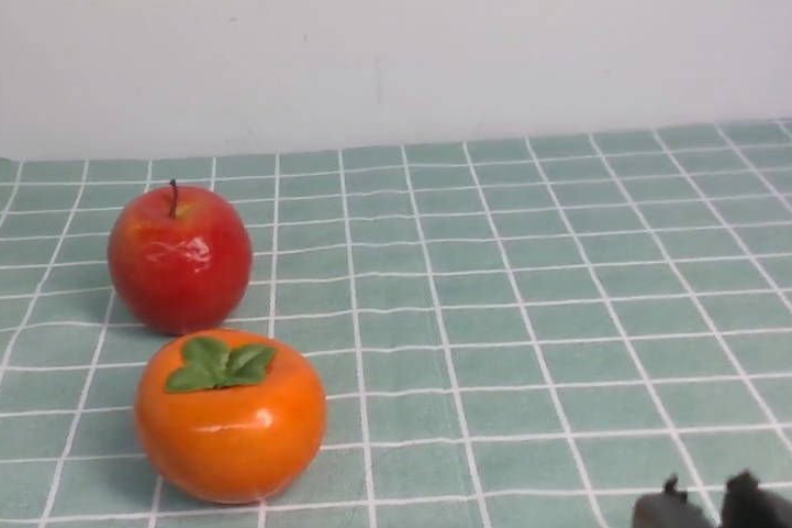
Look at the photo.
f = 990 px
Query: In pixel coordinates with the origin at the top-left and y increasing downward, which has the smaller y value: the red apple or the orange persimmon?
Result: the red apple
Query: Suppose the picture is shown in a mirror. Does the orange persimmon then appear on the right?
Result: yes
Query: A hand reaching in from which edge of the photo is less likely to knock the orange persimmon, left or right?
Result: right
Query: Is a small rightward camera yaw a good way to centre the red apple?
Result: no
Query: After spinning the image a full circle, would the red apple lie right or left of centre?
Result: left
